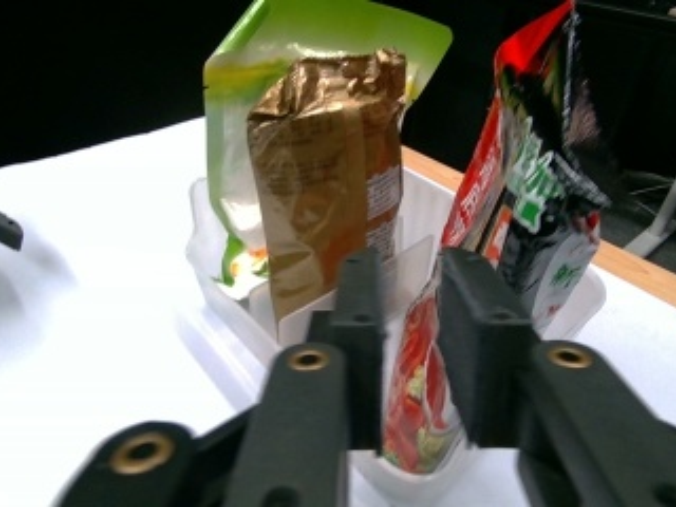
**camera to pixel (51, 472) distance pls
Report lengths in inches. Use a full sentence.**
The distance between the lens and pixel (51, 472) is 9.8in.

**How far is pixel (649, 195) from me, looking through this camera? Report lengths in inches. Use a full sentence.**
The depth of pixel (649, 195) is 66.1in.

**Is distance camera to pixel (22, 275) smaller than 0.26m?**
No

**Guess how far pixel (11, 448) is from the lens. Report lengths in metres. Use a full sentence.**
The camera is separated from pixel (11, 448) by 0.259m.

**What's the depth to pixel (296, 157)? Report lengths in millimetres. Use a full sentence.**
In camera coordinates, pixel (296, 157) has a depth of 219mm.

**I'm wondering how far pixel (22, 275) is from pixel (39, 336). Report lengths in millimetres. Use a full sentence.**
Between pixel (39, 336) and pixel (22, 275), the distance is 73mm.

